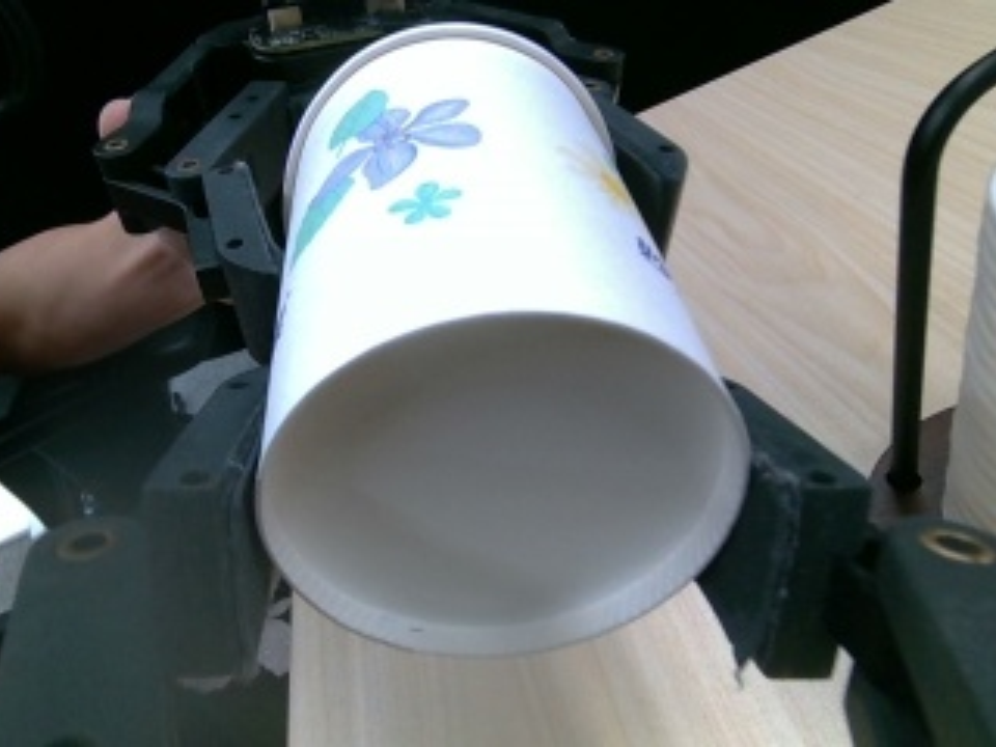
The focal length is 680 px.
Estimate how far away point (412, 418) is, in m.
0.068
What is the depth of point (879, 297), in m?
0.269
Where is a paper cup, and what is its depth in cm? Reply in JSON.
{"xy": [502, 468], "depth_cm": 7.2}
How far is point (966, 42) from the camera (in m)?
0.381
